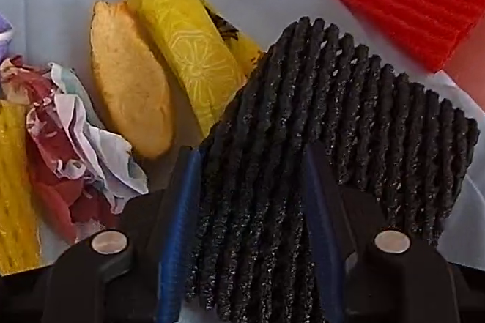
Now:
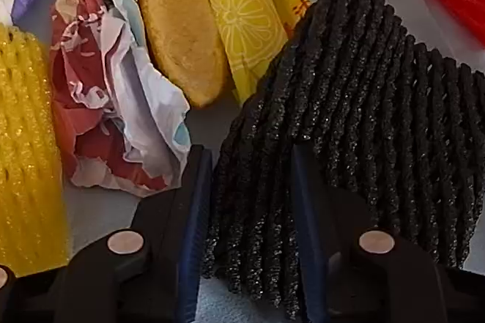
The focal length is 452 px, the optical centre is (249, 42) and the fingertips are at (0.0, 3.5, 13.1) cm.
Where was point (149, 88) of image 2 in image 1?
[106, 150]
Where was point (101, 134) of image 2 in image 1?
[86, 199]
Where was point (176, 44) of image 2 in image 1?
[131, 101]
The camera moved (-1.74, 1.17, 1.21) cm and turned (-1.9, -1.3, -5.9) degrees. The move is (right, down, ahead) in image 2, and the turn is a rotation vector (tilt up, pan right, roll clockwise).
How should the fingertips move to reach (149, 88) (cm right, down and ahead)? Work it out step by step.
In image 1: (106, 150)
Lens distortion: too large to triangulate
Depth by eye ≈ 11.8 cm
Right of the camera = (x - centre x) · depth / focal length = (149 - 249) · 11.8 / 452 = -2.6 cm
Down from the camera = (y - centre y) · depth / focal length = (88 - 42) · 11.8 / 452 = 1.2 cm
Offset = (right, down, depth) - fingertips = (-2.6, 1.2, 11.8) - (0.0, 3.5, 13.1) = (-2.6, -2.3, -1.3) cm
Would closing now pinch that exact spot? no
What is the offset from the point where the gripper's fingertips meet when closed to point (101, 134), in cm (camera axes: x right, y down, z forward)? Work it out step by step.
In image 1: (86, 199)
Lens distortion: too large to triangulate
Depth by eye ≈ 12.2 cm
Right of the camera ≈ -4.2 cm
Down from the camera ≈ 2.6 cm
Offset = (right, down, depth) - fingertips = (-4.2, 2.6, 12.2) - (0.0, 3.5, 13.1) = (-4.2, -0.9, -0.9) cm
Would closing now pinch that exact spot? maybe
